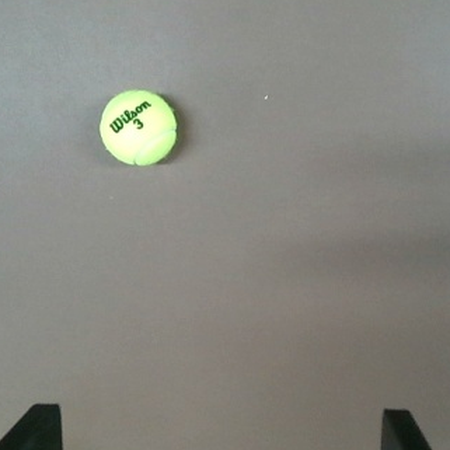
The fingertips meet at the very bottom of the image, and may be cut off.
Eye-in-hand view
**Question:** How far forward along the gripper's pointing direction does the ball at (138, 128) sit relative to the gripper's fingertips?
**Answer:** 32 cm.

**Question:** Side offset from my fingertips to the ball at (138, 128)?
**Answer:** Left 9 cm.

